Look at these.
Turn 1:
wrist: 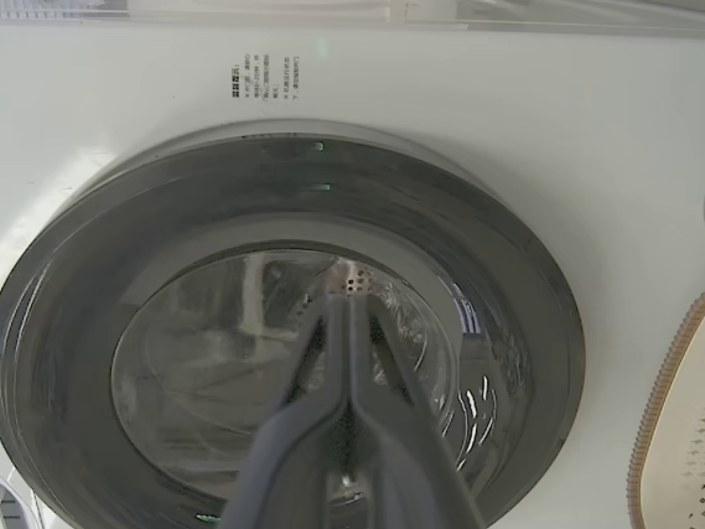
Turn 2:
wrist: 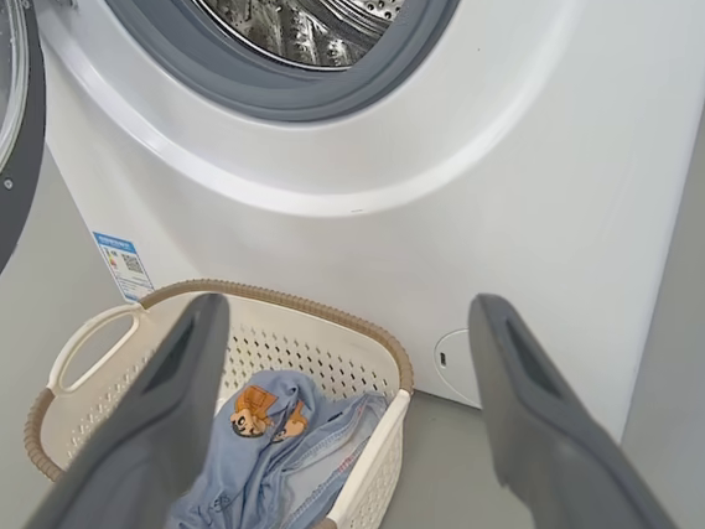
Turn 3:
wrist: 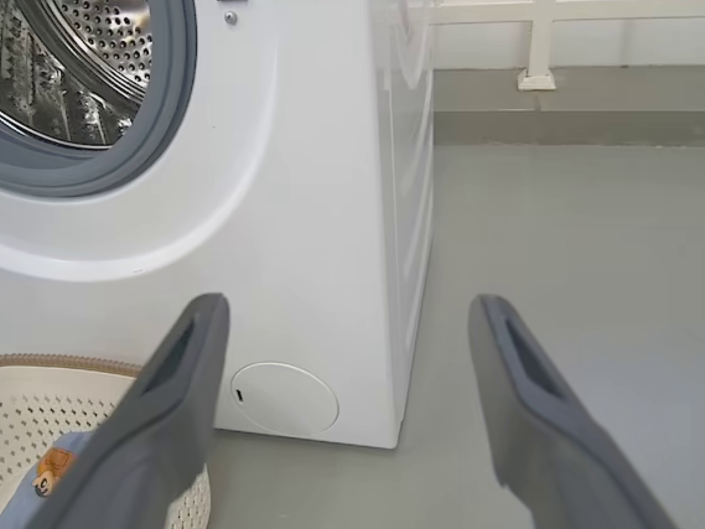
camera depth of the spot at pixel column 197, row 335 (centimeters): 8.5
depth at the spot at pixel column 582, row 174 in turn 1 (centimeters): 44.0
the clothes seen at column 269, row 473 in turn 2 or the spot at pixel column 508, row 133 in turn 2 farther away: clothes seen at column 269, row 473 in turn 2
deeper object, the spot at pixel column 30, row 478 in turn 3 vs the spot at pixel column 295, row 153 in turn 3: spot at pixel column 30, row 478 in turn 3
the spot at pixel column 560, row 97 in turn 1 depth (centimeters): 40.8
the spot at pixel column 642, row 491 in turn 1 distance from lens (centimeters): 55.8
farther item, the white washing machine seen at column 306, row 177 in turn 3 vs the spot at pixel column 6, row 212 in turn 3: spot at pixel column 6, row 212 in turn 3
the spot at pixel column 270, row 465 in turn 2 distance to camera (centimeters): 44.3
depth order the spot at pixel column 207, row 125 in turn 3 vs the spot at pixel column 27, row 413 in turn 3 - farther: spot at pixel column 27, row 413 in turn 3
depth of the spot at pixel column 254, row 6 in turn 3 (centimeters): 37.0
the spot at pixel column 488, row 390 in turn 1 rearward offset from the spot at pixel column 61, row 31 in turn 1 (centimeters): 14.1
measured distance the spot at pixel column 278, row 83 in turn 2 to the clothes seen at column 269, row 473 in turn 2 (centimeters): 28.5
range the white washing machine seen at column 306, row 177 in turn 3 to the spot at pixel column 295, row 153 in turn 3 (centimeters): 2.0
